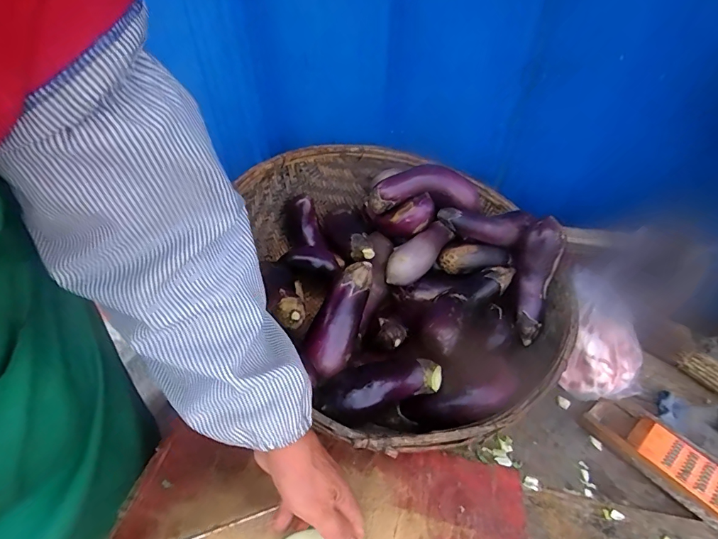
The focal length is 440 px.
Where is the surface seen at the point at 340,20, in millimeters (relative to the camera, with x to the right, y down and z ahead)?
(-28, -386, 673)

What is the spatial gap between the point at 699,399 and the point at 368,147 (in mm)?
672

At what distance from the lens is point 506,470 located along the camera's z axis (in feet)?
1.655

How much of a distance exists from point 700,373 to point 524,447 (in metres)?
0.380

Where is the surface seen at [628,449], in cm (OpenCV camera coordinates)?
(35.7, 23.8, 58.3)

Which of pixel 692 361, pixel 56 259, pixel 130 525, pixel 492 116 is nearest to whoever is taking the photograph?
pixel 56 259

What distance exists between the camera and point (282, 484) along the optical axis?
0.355 meters

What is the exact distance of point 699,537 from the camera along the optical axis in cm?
51.6

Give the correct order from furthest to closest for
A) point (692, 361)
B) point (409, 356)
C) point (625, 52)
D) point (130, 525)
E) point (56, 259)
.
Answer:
point (692, 361)
point (625, 52)
point (409, 356)
point (130, 525)
point (56, 259)

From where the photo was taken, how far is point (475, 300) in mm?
624

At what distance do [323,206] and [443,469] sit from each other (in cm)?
48.0

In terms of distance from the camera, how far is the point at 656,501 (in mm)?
548

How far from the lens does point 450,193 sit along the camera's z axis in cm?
69.7

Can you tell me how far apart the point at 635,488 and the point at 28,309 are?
0.706 metres

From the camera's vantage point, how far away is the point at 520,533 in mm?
458

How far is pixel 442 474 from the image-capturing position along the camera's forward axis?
494mm

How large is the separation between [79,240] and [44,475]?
28.4 centimetres

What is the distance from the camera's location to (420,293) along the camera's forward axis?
2.208 ft

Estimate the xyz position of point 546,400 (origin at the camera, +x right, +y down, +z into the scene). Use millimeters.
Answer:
(277, 193, 647)

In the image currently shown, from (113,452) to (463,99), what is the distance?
34.41 inches

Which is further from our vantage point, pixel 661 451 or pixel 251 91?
pixel 251 91

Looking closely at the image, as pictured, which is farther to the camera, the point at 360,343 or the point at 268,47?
the point at 268,47

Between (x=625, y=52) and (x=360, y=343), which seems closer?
(x=360, y=343)
